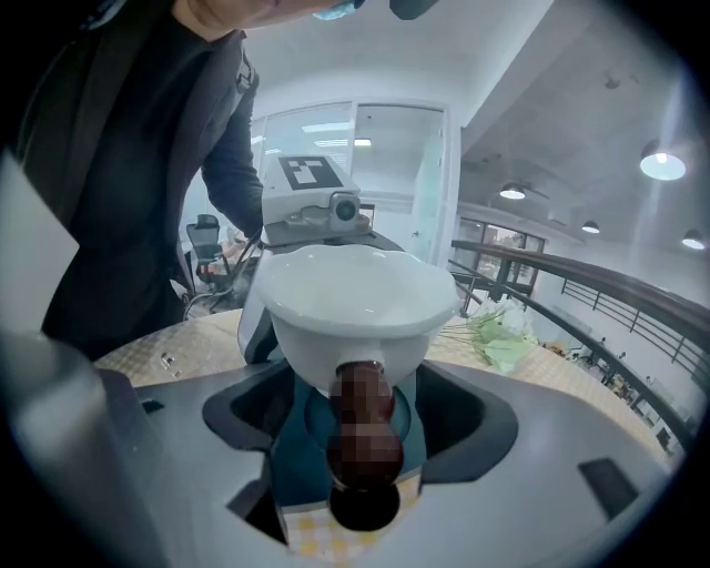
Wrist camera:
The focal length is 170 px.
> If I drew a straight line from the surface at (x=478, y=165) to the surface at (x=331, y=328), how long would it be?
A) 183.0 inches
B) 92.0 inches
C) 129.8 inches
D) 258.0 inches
A)
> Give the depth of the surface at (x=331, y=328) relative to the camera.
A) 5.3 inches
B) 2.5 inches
B)
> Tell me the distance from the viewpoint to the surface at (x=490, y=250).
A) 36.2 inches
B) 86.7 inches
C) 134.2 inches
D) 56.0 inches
A)
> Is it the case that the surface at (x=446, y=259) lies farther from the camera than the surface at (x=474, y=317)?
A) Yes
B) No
A)
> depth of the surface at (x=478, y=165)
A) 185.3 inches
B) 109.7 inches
B)
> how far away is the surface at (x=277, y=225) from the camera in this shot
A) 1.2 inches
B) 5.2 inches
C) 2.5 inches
B)
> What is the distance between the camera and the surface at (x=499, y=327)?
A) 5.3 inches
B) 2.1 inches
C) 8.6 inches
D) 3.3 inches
C)
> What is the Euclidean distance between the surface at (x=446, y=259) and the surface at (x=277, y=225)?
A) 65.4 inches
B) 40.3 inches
A)
